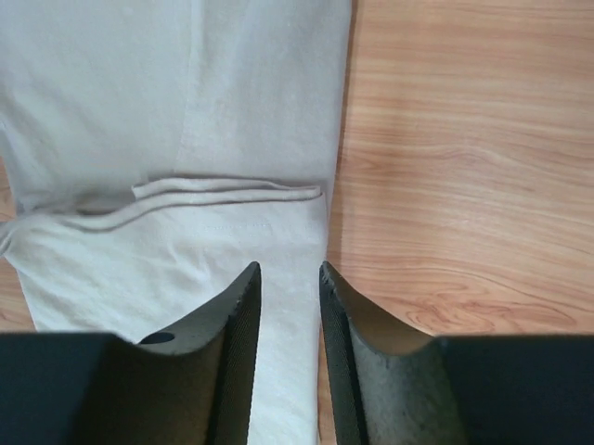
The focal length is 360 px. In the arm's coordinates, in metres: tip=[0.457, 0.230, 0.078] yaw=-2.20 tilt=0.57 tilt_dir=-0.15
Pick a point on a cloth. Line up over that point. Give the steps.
Cloth: at (207, 97)
Spot straight below the gripper: (319, 222)
Gap right in the image ≈ -0.063 m
Gap up in the image ≈ 0.066 m
Image right, in the arm's axes = (cos(yaw), sin(yaw)) = (cos(-2.20), sin(-2.20)) = (-0.589, -0.808)
Image up, in the arm's axes = (-sin(yaw), cos(yaw)) = (0.808, -0.589)
Move = gap right · image right + gap up · image up = -0.063 · (-0.589, -0.808) + 0.066 · (0.808, -0.589) = (0.090, 0.012) m
Goal = tip + move = (0.457, 0.230) + (0.090, 0.012) = (0.547, 0.242) m
Length of the move = √(0.090² + 0.012²) = 0.091 m
Lined up before the move (within 0.02 m)? 0.091 ≥ 0.02, so no
